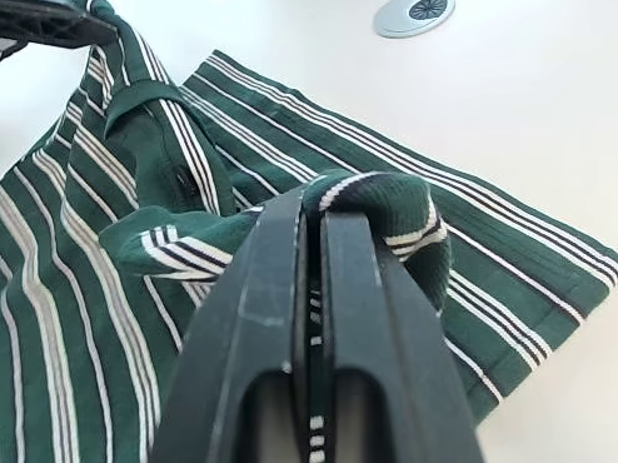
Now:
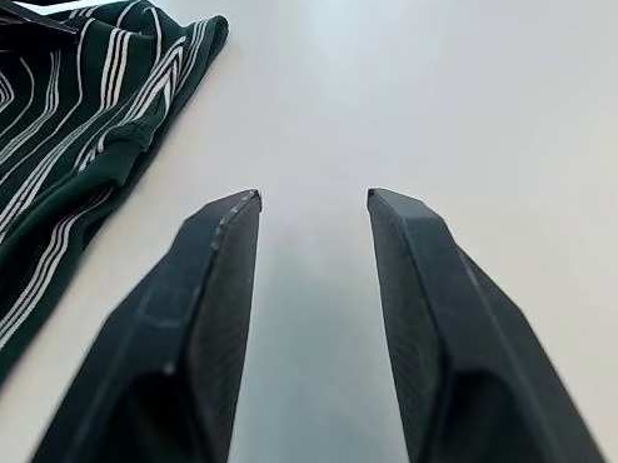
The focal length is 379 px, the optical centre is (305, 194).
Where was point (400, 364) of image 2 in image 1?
on the gripper
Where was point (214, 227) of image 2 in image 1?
on the gripper
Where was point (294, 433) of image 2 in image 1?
out of view
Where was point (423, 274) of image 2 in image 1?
on the gripper
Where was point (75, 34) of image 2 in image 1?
moved
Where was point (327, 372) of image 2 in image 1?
out of view
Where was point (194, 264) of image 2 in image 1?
on the gripper
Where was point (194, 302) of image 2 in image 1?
on the gripper
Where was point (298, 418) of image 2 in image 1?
out of view
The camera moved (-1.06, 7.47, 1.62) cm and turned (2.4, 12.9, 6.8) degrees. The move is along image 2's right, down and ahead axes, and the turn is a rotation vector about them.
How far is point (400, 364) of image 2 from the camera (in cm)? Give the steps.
Match in image 1: it moves with the camera, so can't triangulate
Depth ≈ 7.3 cm
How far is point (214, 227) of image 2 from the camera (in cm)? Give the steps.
Match in image 1: it moves with the camera, so can't triangulate
Depth ≈ 7.3 cm
